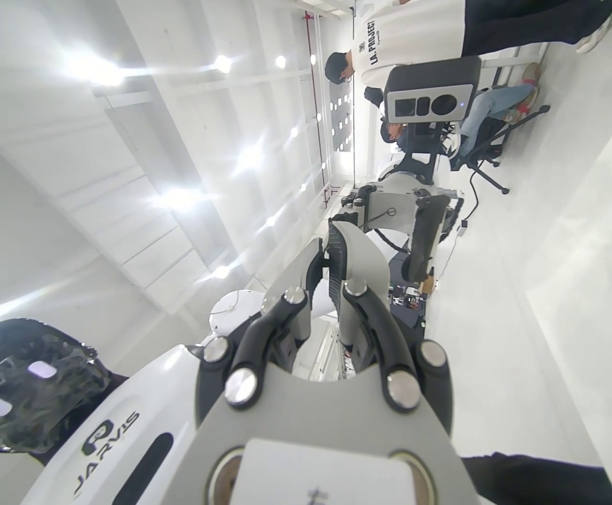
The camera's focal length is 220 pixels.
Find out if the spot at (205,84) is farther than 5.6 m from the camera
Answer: no
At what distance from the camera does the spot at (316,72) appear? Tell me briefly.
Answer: Its depth is about 5.96 m.
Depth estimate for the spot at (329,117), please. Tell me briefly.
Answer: Close to 6.69 m.
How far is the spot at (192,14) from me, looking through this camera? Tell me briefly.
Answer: Close to 3.08 m.
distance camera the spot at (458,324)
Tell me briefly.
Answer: Approximately 2.17 m.
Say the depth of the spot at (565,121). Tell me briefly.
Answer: The depth is 1.31 m.
